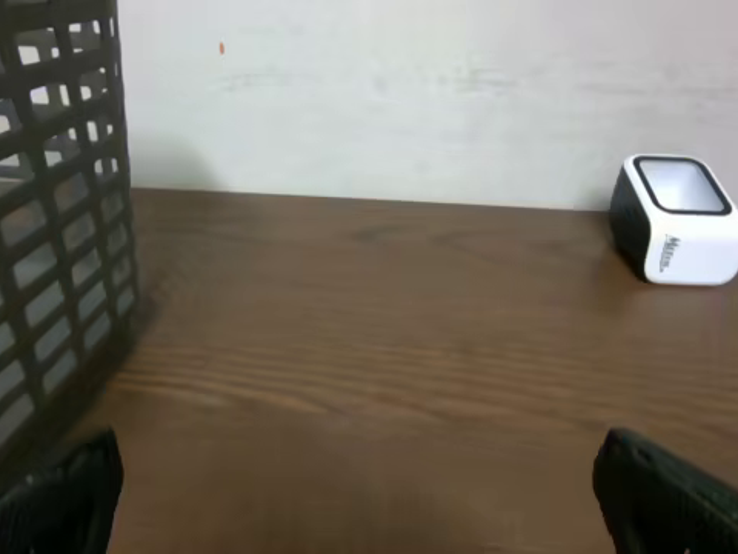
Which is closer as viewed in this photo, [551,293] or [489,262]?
[551,293]

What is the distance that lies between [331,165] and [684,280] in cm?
38.6

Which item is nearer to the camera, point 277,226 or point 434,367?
point 434,367

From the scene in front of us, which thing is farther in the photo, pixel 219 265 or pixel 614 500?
pixel 219 265

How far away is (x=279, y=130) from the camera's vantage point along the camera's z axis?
57.6cm

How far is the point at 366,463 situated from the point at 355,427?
2.9cm

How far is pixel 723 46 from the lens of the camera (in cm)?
50.9

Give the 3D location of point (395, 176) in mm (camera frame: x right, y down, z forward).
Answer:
(31, -120, 599)

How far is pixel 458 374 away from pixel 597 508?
12.0 centimetres

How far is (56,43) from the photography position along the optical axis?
24.8 centimetres

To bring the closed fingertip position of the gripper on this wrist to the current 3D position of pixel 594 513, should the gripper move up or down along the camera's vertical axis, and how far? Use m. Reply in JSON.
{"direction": "down", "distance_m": 0.094}

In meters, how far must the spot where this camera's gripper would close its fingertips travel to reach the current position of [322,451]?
0.22

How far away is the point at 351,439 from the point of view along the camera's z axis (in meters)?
0.31

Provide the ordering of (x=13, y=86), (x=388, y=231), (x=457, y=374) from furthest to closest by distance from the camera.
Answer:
1. (x=388, y=231)
2. (x=457, y=374)
3. (x=13, y=86)

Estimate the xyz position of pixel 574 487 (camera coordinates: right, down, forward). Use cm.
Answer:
(11.6, 11.9, 28.4)

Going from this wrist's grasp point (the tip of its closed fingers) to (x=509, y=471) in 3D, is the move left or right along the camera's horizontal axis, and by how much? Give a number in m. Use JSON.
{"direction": "right", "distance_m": 0.085}

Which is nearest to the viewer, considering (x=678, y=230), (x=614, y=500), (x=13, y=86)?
(x=614, y=500)

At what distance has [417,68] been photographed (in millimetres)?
533

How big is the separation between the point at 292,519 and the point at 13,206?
20.9 centimetres

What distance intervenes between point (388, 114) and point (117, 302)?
0.35 m

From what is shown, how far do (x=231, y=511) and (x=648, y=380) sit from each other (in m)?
0.29

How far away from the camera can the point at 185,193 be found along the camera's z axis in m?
0.63

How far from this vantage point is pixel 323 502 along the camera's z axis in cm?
27.1

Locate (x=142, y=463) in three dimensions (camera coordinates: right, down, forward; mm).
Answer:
(-133, 109, 286)

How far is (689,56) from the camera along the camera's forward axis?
1.688ft

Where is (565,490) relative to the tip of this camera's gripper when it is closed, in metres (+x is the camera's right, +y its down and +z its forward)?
(0.114, 0.086, 0.187)

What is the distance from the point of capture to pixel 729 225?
442mm
